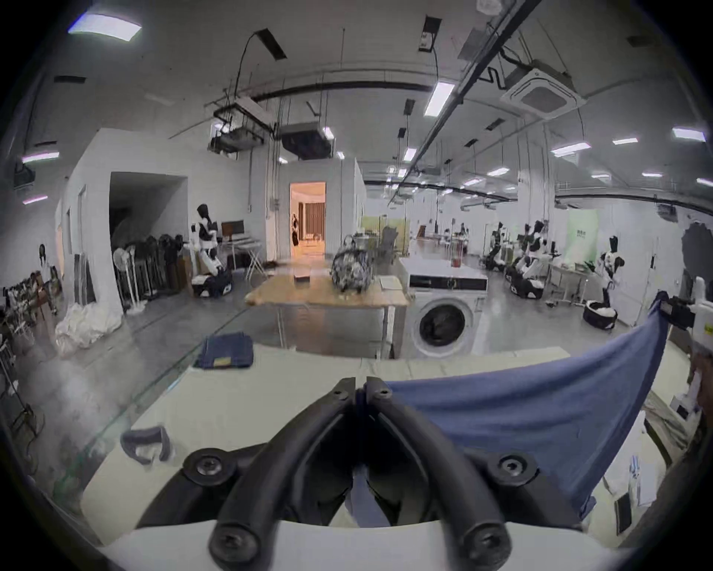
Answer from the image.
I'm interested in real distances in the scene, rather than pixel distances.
What's the as-the-crow-flies distance from point (222, 188) to point (502, 240)? No need to be exact.
8.2 meters
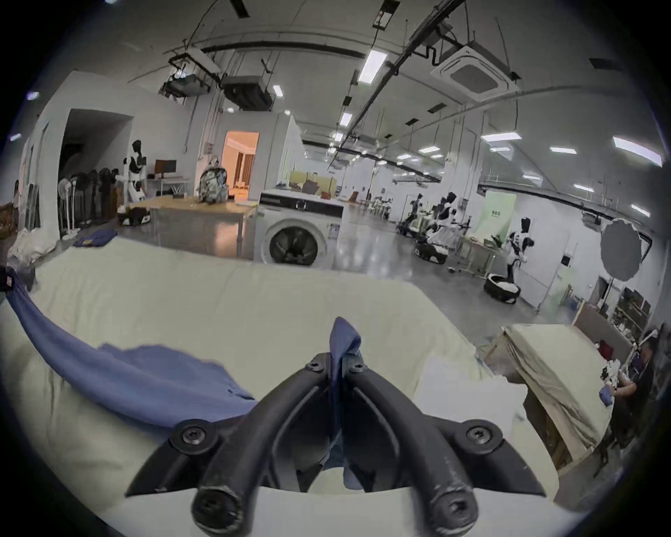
What's the as-the-crow-flies distance from point (475, 310) to point (453, 213)? No need to be exact.
2.2 meters
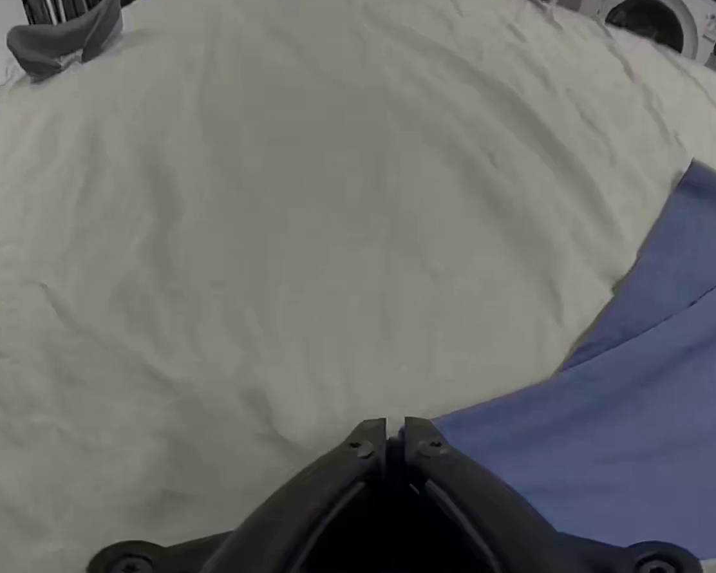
What's the as-the-crow-flies distance from point (360, 113) to point (89, 114)? No need to be exact.
0.3 meters
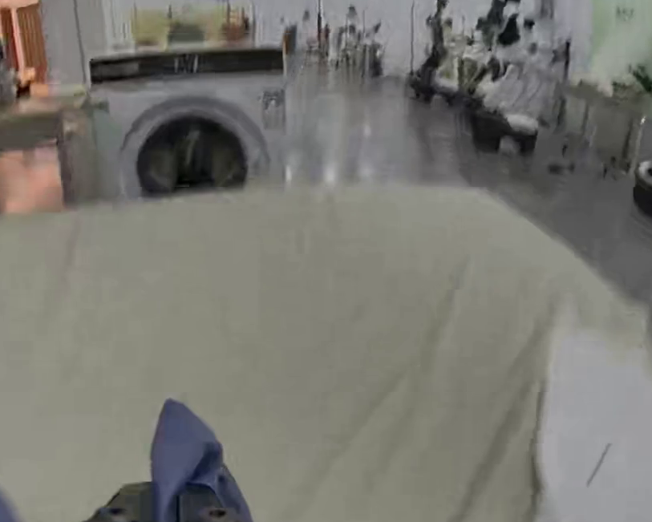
What's the as-the-crow-flies distance from point (541, 178) to point (221, 352)? No need to be exact.
3.7 meters
